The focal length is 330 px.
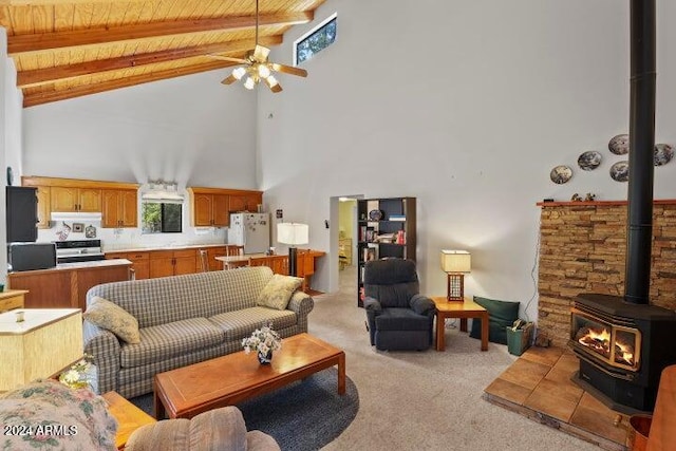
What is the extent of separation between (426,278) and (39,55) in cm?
616

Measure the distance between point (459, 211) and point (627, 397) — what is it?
2.71 metres

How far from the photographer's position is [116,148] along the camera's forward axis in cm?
688

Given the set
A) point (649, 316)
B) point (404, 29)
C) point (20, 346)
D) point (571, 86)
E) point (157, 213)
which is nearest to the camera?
point (20, 346)

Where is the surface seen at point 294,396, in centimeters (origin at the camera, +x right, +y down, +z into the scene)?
(-39, 151, 291)

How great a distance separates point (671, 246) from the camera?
3123 millimetres

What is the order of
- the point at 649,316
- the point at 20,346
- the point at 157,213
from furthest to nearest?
the point at 157,213, the point at 649,316, the point at 20,346

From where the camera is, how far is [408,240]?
5.17 m

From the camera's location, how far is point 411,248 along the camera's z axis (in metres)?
5.20

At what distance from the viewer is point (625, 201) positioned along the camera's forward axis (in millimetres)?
3338

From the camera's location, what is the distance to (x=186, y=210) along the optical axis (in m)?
7.79

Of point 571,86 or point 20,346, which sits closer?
point 20,346

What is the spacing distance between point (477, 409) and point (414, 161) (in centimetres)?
359

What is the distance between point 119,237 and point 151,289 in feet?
14.0

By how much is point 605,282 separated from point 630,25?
2.49m

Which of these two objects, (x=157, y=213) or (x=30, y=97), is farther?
(x=157, y=213)

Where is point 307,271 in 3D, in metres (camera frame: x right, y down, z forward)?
(-0.62, 0.96, 6.81)

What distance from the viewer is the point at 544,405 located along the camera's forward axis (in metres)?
2.66

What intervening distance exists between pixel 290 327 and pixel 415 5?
5.11 meters

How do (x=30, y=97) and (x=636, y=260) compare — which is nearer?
(x=636, y=260)

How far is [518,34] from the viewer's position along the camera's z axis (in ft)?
13.5

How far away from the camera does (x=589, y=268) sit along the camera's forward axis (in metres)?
3.60

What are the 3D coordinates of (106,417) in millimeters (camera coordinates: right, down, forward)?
(-915, 759, 1304)
